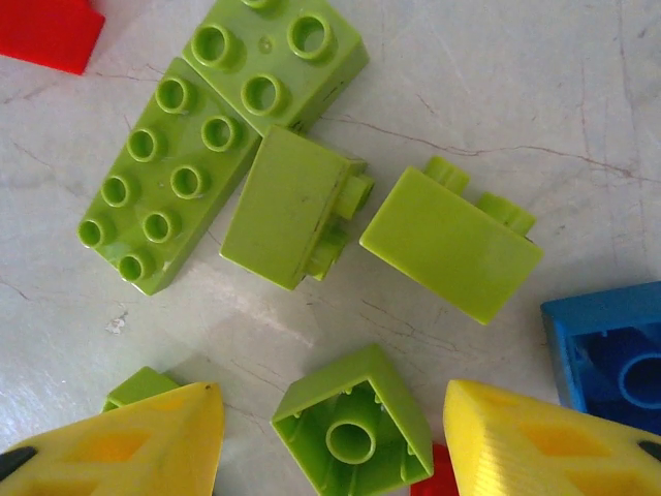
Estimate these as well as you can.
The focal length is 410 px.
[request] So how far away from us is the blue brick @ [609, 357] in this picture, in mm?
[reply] 91
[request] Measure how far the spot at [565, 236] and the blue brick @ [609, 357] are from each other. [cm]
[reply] 3.1
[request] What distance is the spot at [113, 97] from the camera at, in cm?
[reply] 12.3
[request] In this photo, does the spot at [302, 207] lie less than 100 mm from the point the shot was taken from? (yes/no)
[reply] yes
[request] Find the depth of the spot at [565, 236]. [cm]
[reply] 10.5
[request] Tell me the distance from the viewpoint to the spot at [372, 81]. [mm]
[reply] 107
